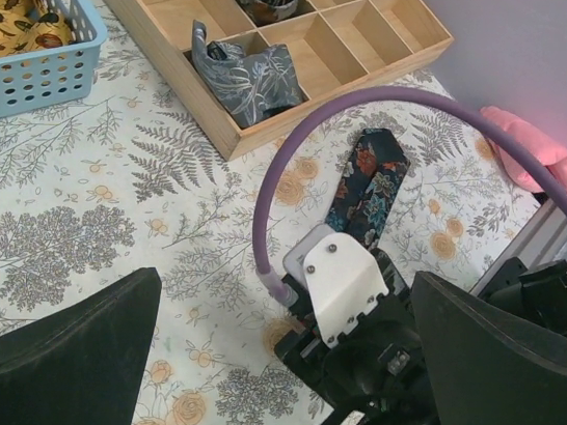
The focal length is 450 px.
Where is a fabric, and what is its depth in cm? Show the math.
Location: (375, 169)
Opposite edges: (342, 174), (394, 196)
Size in pixels = √((394 - 342)² + (196 - 174)²) = 56 px
True size ≈ 7.0 cm
Depth = focal length × true size / size in pixels = 450 × 7.0 / 56 = 56.2 cm
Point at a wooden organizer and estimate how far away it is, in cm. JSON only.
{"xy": [363, 34], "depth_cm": 67.5}
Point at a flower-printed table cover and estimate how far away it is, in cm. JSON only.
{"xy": [15, 208], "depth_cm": 38.2}
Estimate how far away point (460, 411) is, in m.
0.107
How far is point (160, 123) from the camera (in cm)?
47.6
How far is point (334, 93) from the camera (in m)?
0.534
